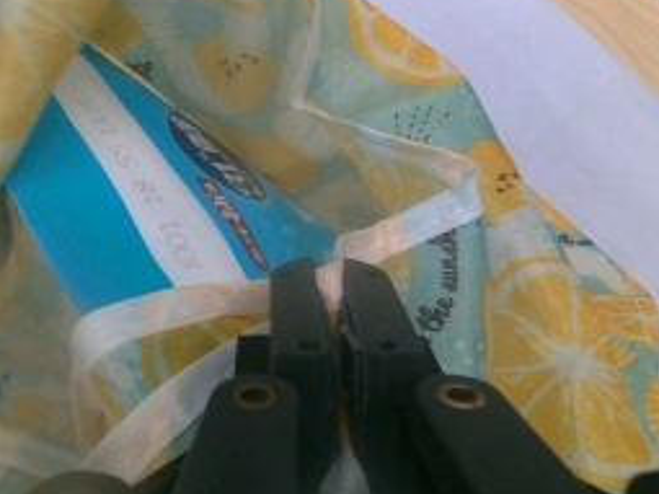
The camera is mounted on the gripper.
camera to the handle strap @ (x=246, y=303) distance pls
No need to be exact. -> 10 cm
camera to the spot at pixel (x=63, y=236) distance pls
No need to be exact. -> 11 cm
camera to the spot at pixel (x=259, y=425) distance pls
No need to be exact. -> 6 cm
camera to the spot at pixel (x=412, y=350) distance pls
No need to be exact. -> 8 cm
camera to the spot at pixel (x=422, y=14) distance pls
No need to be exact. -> 38 cm
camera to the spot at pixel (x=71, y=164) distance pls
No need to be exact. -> 11 cm
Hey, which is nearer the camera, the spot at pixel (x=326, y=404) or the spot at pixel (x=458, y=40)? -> the spot at pixel (x=326, y=404)
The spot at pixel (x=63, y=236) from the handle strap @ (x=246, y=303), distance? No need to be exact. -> 4 cm
